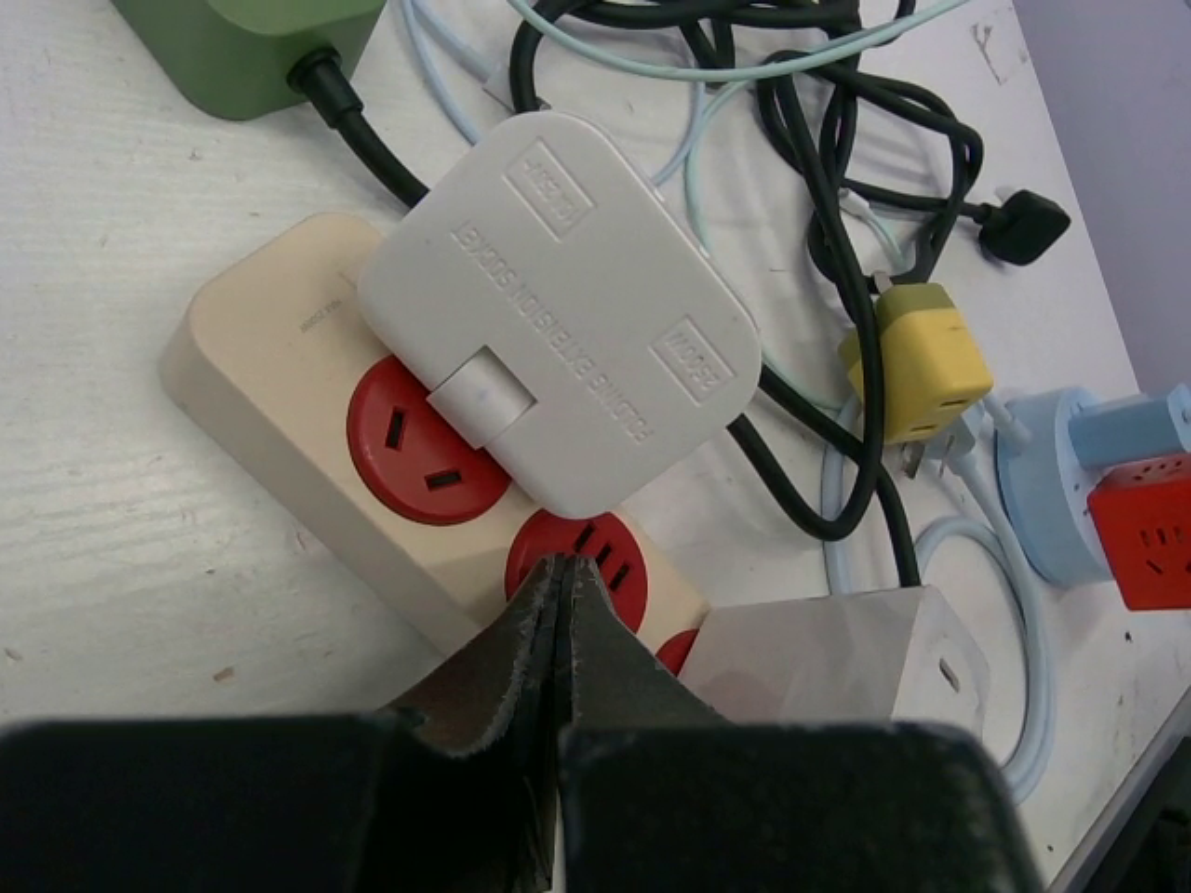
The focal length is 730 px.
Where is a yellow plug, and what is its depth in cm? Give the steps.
Position in the image: (936, 373)
Edge pixels: (928, 284), (941, 429)
Size in pixels = sqrt((941 - 928)^2 + (429 - 284)^2) = 146 px
Actual size ≈ 5.1 cm
Depth = focal length * actual size / size in pixels = 730 * 5.1 / 146 = 25.5 cm
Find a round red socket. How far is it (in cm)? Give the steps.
Position in the image: (440, 482)
Edge pixels: (353, 393), (473, 518)
Size in pixels = sqrt((473 - 353)^2 + (518 - 393)^2) = 173 px
Actual size ≈ 3.3 cm
Depth = focal length * actual size / size in pixels = 730 * 3.3 / 173 = 13.9 cm
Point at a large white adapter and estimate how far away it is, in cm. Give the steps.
Position in the image: (568, 326)
Edge pixels: (447, 176), (675, 461)
Size in pixels = sqrt((675 - 447)^2 + (461 - 176)^2) = 365 px
Actual size ≈ 6.2 cm
Depth = focal length * actual size / size in pixels = 730 * 6.2 / 365 = 12.4 cm
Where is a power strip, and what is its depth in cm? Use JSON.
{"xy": [270, 354], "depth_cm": 13.0}
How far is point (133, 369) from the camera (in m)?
0.140
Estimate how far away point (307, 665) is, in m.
0.147
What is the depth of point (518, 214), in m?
0.119
